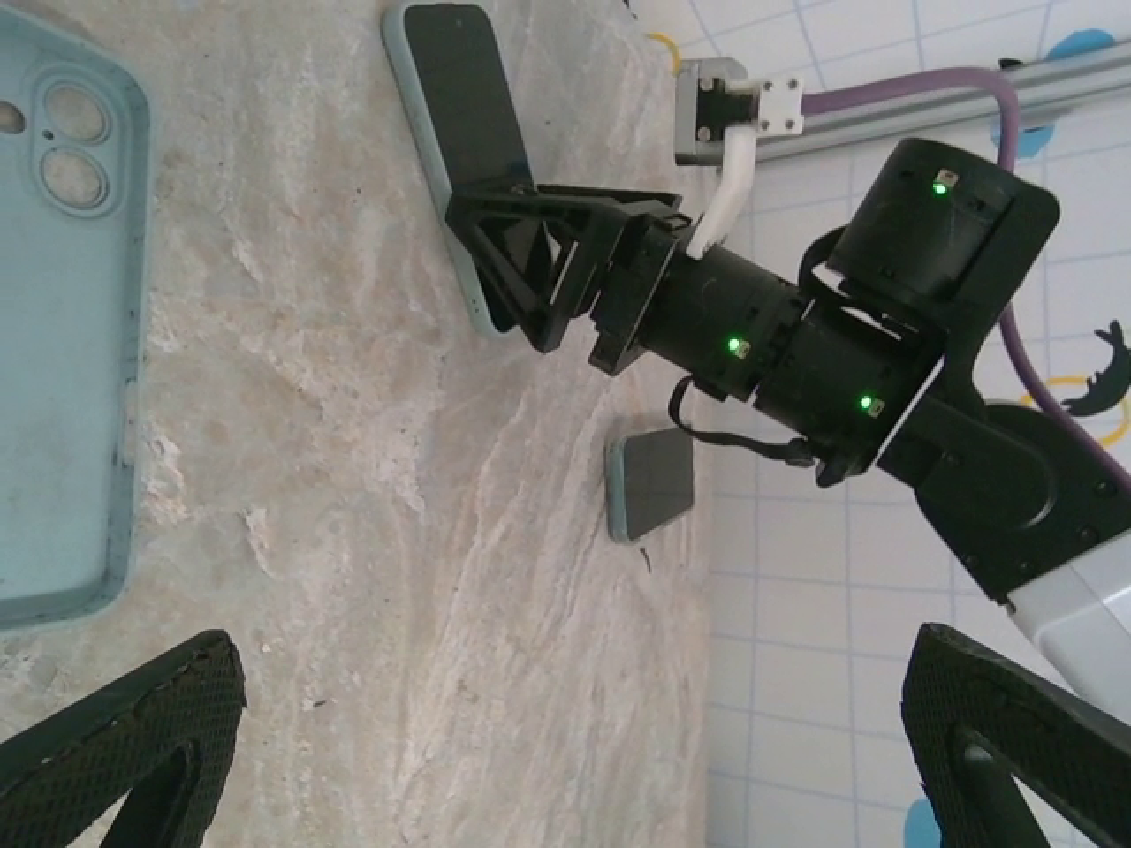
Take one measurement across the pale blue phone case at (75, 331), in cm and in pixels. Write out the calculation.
True size: about 15.3 cm
Edges: (75, 37), (75, 617)
Size in the image = 617 - 37 = 580 px
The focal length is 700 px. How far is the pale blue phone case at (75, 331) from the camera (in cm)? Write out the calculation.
Distance = focal length * true size / size in the image = 700 * 15.3 / 580 = 18.5 cm
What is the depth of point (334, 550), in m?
0.260
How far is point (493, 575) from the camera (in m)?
0.349
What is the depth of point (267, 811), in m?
0.232
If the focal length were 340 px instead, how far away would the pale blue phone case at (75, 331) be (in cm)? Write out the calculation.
Distance = focal length * true size / size in the image = 340 * 15.3 / 580 = 9.0 cm
